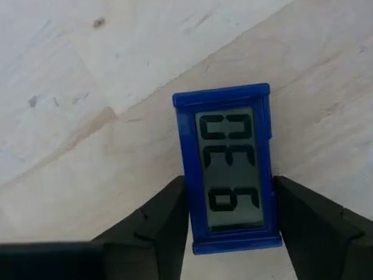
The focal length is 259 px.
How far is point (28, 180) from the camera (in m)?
0.123
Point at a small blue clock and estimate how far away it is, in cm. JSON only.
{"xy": [223, 169], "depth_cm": 9.6}
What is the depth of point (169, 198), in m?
0.083
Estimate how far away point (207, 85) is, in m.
0.109
